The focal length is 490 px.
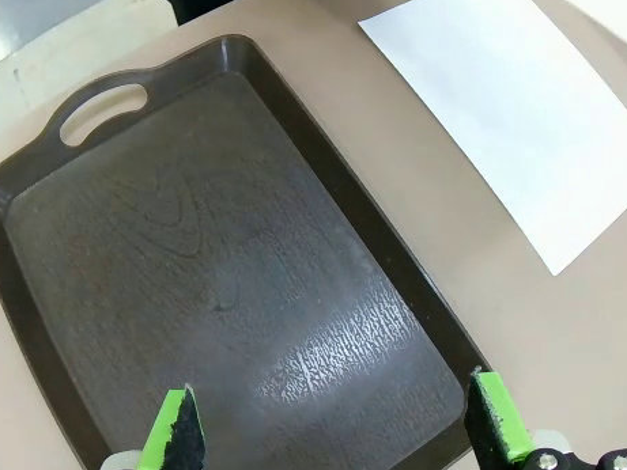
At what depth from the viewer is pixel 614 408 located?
1.185 ft

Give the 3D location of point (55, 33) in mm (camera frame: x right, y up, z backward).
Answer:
(-956, 759, -1547)

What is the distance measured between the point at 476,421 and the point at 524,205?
33.0 centimetres

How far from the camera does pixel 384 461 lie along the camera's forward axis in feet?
1.108

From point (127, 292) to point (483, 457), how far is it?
1.024ft

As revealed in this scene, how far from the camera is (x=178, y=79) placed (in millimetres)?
410

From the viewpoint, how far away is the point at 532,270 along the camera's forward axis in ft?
1.283

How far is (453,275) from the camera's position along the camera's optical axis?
385 millimetres

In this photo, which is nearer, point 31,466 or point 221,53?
point 31,466

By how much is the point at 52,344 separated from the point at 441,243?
1.061 ft

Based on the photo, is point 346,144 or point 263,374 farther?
point 346,144

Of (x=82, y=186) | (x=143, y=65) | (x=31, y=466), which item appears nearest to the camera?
(x=31, y=466)

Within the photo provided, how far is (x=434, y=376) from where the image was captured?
1.176 ft

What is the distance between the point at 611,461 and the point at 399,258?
28.7 centimetres

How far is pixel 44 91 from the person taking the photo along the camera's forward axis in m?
1.478

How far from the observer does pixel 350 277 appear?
14.84 inches

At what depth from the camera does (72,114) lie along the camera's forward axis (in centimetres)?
40.0

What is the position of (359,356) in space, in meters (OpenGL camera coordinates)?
(0.035, -0.091, -0.360)

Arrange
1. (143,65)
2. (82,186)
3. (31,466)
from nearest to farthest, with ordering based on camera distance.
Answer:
(31,466) < (82,186) < (143,65)

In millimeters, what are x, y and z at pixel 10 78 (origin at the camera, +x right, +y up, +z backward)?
(-1100, 582, -1491)

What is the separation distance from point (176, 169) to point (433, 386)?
270 millimetres

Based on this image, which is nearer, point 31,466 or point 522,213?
point 31,466

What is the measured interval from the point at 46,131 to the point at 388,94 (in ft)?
1.006
